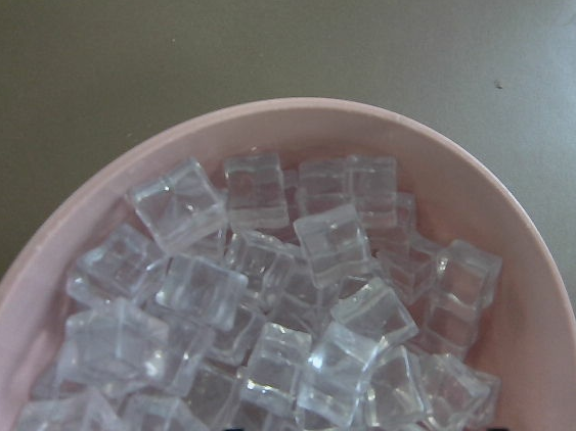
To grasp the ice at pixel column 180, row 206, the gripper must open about 1.0 inches.
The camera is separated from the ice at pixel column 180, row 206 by 6.2 inches.
